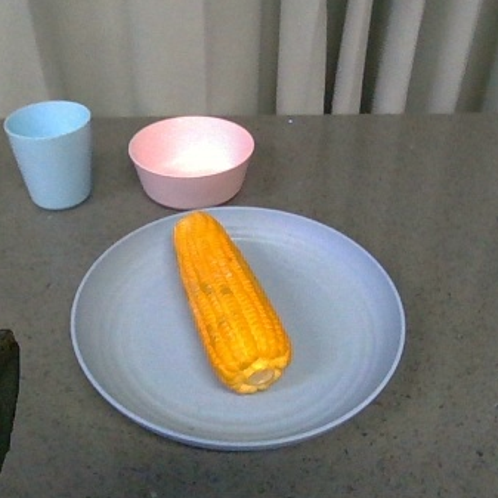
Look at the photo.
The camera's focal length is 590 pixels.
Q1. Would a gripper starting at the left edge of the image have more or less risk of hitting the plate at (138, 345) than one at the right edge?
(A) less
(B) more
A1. B

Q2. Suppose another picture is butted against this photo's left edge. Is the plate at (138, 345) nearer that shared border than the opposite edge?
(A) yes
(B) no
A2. A

